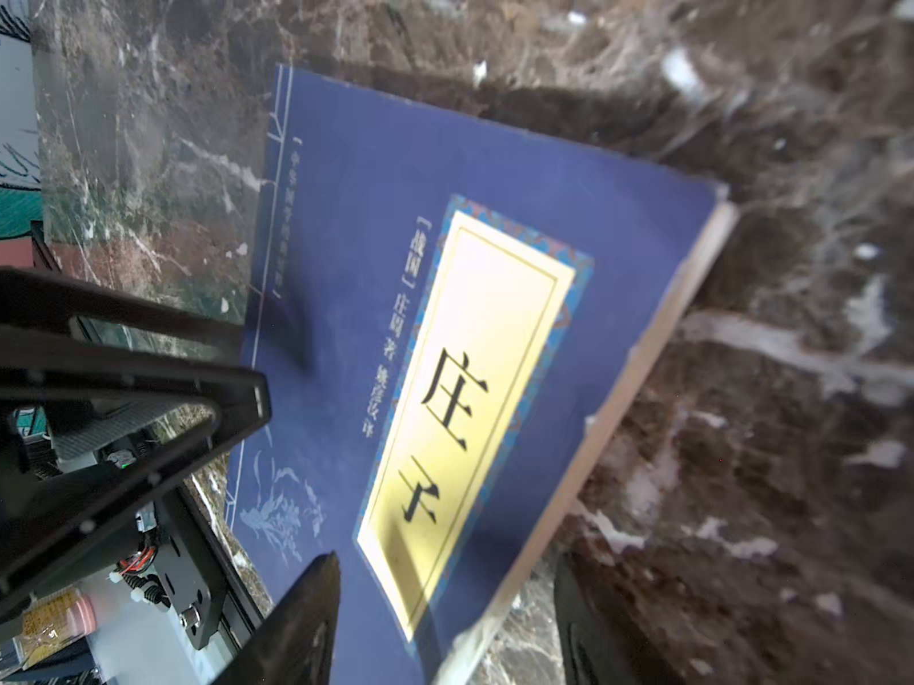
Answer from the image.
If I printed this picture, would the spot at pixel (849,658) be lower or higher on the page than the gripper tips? lower
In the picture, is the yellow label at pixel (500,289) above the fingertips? yes
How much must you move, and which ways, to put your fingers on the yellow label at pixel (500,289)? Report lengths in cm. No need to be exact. right: 1, up: 6 and forward: 1
